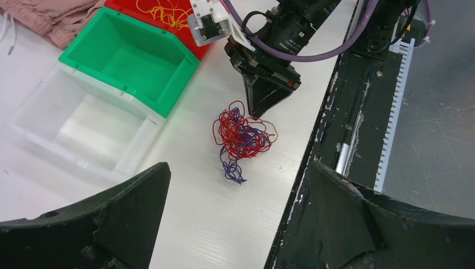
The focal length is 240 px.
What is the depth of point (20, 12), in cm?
43.6
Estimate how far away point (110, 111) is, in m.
0.428
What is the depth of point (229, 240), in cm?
36.8
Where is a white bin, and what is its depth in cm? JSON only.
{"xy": [86, 120], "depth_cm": 42.2}
